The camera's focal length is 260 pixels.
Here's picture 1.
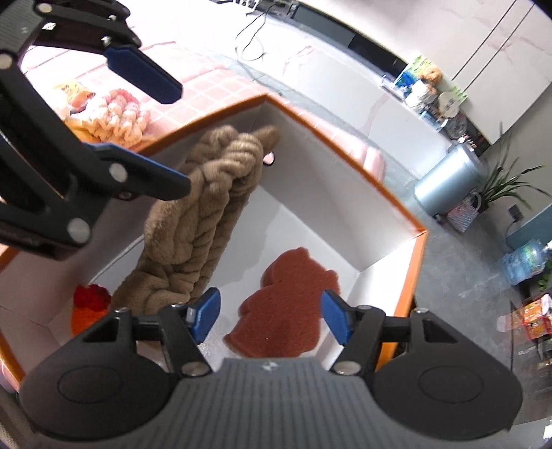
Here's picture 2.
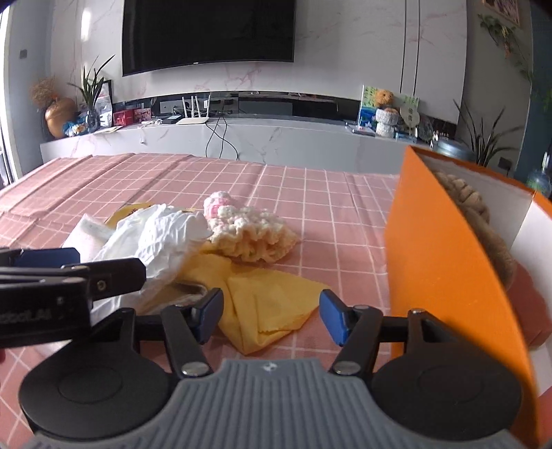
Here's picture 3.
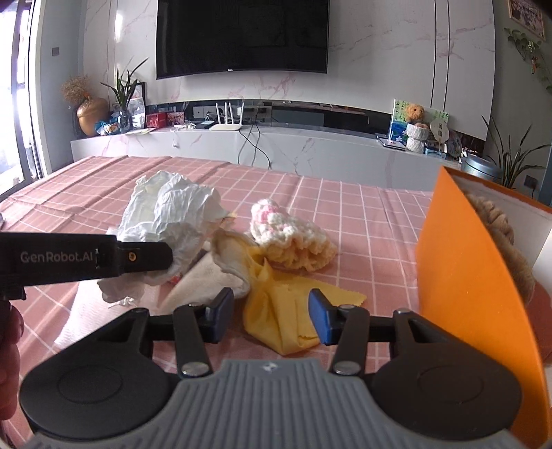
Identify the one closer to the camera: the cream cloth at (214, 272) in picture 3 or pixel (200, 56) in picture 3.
the cream cloth at (214, 272) in picture 3
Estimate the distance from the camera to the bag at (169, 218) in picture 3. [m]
0.166 m
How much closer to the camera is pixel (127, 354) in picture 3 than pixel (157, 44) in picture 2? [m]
1.138 m
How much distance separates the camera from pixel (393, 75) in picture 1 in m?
1.203 m
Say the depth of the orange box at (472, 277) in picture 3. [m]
0.121 m
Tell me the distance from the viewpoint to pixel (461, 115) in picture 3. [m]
1.197 m
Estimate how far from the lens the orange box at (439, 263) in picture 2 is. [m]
0.127 m
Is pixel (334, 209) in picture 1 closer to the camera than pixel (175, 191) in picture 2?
yep
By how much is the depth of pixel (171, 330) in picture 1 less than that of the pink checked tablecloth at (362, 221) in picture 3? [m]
0.272 m
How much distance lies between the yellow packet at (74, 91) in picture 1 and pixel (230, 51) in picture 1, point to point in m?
1.334 m
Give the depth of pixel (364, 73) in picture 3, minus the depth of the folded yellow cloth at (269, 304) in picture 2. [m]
1.066 m
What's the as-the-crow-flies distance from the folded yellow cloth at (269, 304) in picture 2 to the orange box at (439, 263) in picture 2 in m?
0.129 m
